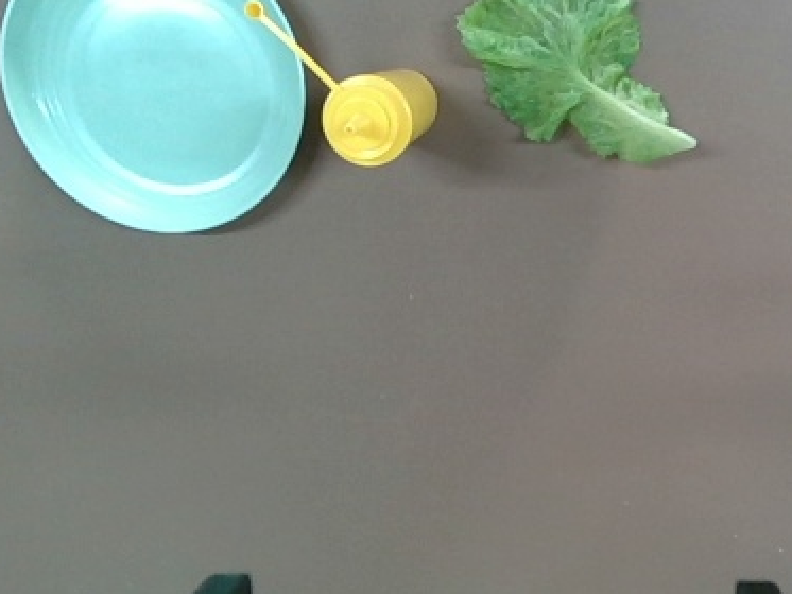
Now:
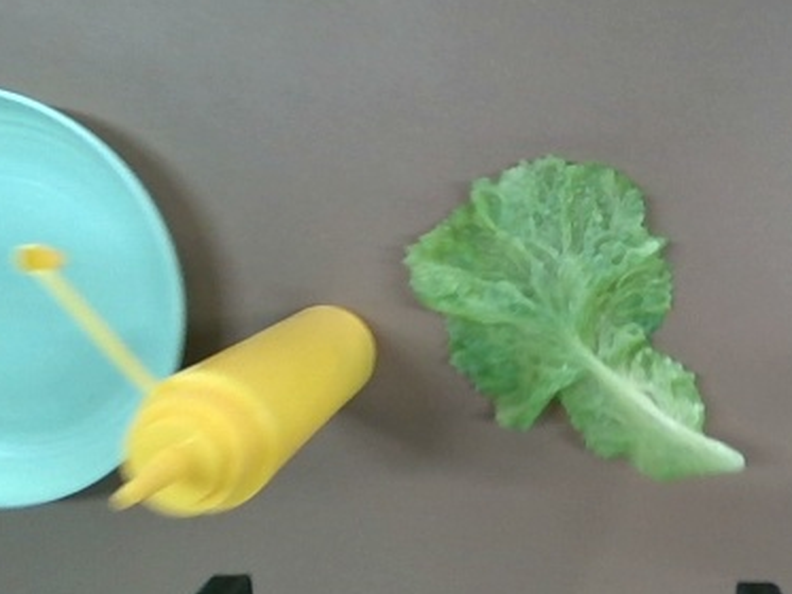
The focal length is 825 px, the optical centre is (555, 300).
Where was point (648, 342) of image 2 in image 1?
[626, 74]
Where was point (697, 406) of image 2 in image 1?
[663, 114]
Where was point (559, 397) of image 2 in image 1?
[569, 117]
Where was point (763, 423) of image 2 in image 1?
[708, 126]
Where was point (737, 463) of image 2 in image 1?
[693, 144]
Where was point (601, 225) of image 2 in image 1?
out of view
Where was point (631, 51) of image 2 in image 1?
out of view
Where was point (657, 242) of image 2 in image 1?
out of view
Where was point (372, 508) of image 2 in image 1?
[444, 214]
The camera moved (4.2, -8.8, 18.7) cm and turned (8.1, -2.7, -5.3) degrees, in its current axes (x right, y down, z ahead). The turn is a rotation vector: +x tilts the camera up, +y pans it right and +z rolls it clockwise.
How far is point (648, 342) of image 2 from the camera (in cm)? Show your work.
Same point in image 1: (626, 74)
Lens distortion: small
Corrected for the turn = (626, 74) rotated by (-8.1, 2.7, 5.3) degrees = (678, 203)
Shift in y = 203 - 342 = -139 px
Pixels from centre = 203 - 300 = -97 px
Depth = (focal length * move down - pixels from centre * move ahead) / shift = (825 * (-8.8) - (-97) * 18.7) / (-139) = (-7260 - (-1813.9)) / (-139) = -5446.1 / (-139) = 39.2 cm
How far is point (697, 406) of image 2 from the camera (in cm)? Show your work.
Same point in image 1: (663, 114)
Lens distortion: small
Corrected for the turn = (663, 114) rotated by (-8.1, 2.7, 5.3) degrees = (711, 245)
Shift in y = 245 - 406 = -161 px
Pixels from centre = 245 - 300 = -55 px
Depth = (focal length * move down - pixels from centre * move ahead) / shift = (825 * (-8.8) - (-55) * 18.7) / (-161) = (-7260 - (-1028.5)) / (-161) = -6231.5 / (-161) = 38.7 cm
